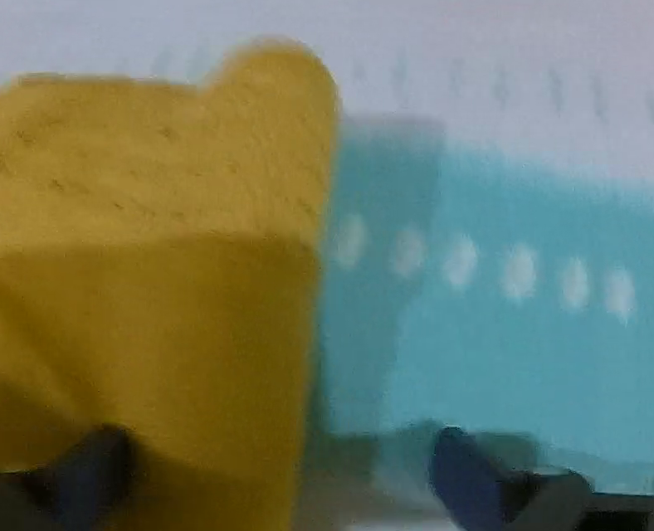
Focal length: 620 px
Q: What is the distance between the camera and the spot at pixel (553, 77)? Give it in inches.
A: 8.9 in
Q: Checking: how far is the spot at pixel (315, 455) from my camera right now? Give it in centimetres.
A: 16.7 cm
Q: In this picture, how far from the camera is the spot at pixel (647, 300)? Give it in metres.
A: 0.176 m
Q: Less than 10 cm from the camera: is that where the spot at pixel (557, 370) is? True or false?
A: False
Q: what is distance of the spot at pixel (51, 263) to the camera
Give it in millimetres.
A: 168 mm
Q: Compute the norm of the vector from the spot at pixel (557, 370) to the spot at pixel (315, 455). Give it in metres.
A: 0.073 m
